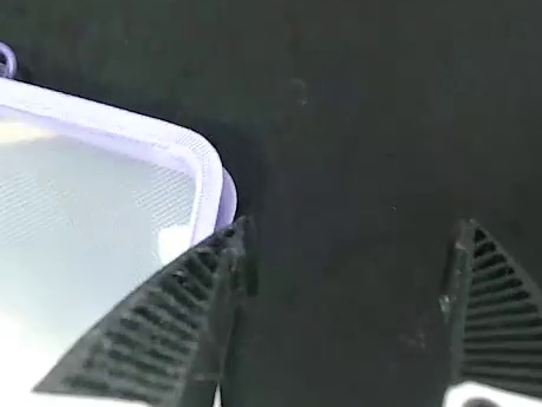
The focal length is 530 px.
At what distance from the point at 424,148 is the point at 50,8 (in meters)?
0.19

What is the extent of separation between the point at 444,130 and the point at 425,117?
0.038ft

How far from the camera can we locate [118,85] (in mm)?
253

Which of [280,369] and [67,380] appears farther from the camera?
[280,369]

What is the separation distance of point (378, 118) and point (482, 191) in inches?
2.51

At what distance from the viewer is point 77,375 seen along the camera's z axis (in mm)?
90

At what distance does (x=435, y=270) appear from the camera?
0.25 metres

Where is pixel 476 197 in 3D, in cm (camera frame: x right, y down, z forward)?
(10.2, -0.3, 25.8)

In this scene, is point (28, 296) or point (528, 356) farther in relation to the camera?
point (28, 296)

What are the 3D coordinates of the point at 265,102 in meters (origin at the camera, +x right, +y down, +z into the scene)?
(-0.003, -0.050, 0.258)

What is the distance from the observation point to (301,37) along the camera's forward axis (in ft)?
0.86

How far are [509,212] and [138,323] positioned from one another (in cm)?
21.3

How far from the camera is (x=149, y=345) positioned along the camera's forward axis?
9.9cm

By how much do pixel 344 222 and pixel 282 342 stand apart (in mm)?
62

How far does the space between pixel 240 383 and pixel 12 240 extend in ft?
0.39

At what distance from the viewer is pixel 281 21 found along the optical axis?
0.867 ft

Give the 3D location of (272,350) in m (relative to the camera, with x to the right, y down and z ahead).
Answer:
(0.001, 0.066, 0.244)

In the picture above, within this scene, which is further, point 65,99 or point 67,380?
point 65,99

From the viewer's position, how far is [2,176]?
24.9 centimetres

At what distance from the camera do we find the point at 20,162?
0.25 metres

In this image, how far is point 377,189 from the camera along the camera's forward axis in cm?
25.5
